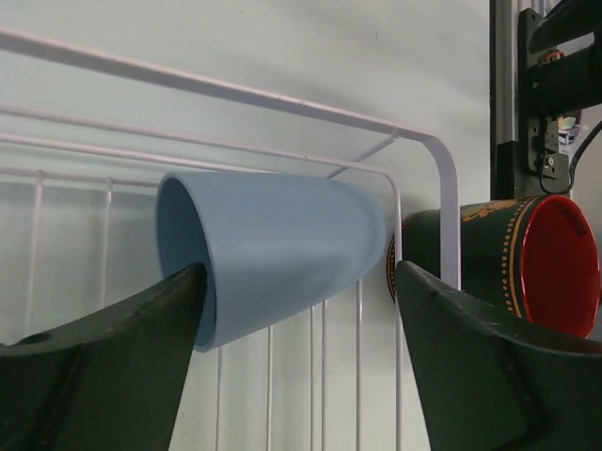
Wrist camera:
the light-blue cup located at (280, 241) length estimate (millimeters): 111
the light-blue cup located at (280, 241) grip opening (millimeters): 68
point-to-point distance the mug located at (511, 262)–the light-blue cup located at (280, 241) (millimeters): 150
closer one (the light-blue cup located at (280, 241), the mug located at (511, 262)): light-blue cup
